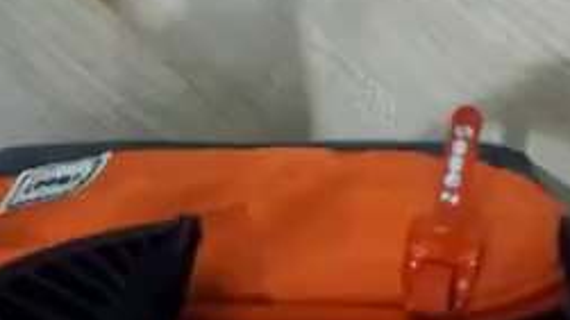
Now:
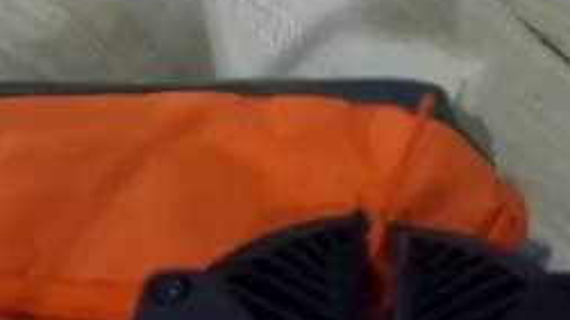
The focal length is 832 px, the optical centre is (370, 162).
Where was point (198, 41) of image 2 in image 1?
[300, 110]
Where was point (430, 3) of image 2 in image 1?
[516, 79]
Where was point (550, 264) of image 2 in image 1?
out of view
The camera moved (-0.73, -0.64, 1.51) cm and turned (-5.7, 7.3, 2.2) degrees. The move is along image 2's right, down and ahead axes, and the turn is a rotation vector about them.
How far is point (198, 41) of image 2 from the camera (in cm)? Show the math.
Match in image 1: (300, 110)
Lens distortion: small
Corrected for the turn = (300, 110) rotated by (5.7, -7.3, -2.2) degrees = (186, 29)
Parallax in x = 186 - 198 = -12 px
Pixels from centre = 186 - 370 = -184 px
Depth = (focal length * move right - pixels from centre * move ahead) / parallax = (832 * (-0.73) - (-184) * 1.51) / (-12) = (-607.36 - (-277.84)) / (-12) = -329.52 / (-12) = 27.5 cm
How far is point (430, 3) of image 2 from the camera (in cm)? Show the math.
Match in image 1: (516, 79)
Lens distortion: small
Corrected for the turn = (516, 79) rotated by (5.7, -7.3, -2.2) degrees = (405, -8)
Parallax in x = 405 - 430 = -25 px
Pixels from centre = 405 - 370 = 35 px
Depth = (focal length * move right - pixels from centre * move ahead) / parallax = (832 * (-0.73) - 35 * 1.51) / (-25) = (-607.36 - 52.85) / (-25) = -660.21 / (-25) = 26.4 cm
